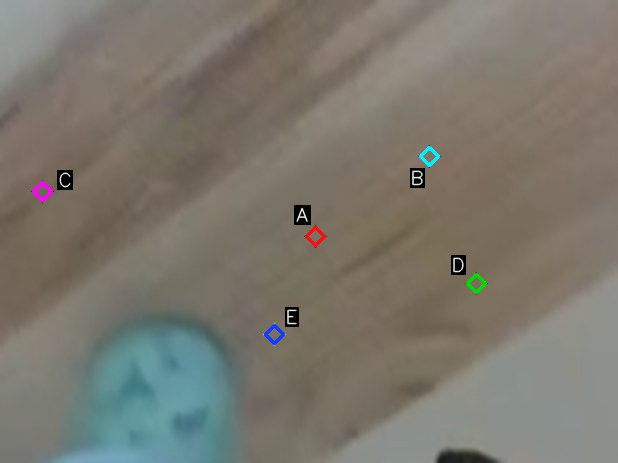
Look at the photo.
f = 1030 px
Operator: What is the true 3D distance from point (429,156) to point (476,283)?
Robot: About 24 mm.
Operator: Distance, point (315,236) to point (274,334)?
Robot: Estimated: 19 mm.
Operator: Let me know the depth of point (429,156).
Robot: Maybe 178 mm.
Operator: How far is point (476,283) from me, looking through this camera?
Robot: It's roughly 184 mm from the lens.
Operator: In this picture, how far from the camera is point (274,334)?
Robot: 183 mm.
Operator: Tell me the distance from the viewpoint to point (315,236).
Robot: 180 mm from the camera.
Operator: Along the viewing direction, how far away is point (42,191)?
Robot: The camera is 175 mm from point (42,191).
